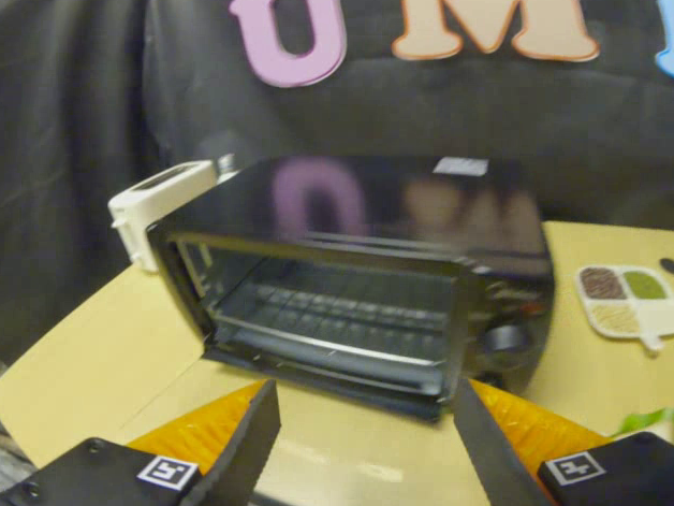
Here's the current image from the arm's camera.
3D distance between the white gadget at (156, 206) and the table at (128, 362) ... 28.3 cm
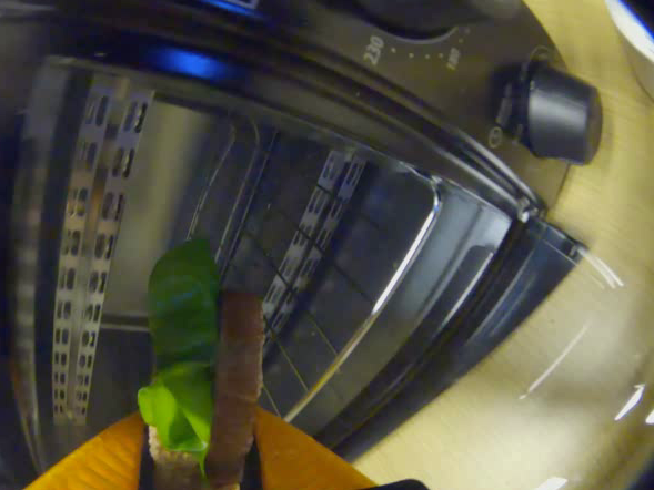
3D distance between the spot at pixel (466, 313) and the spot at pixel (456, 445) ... 8.1 cm
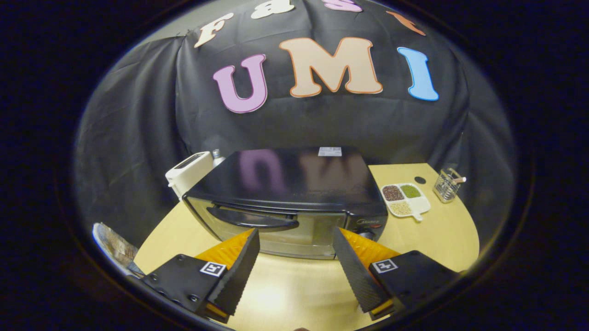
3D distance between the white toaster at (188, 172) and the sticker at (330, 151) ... 46.2 cm
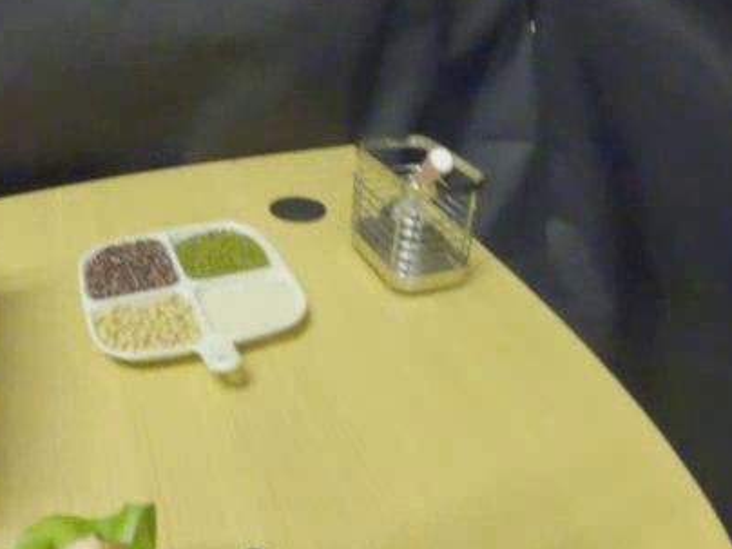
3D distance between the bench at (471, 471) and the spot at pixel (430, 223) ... 19.6 cm
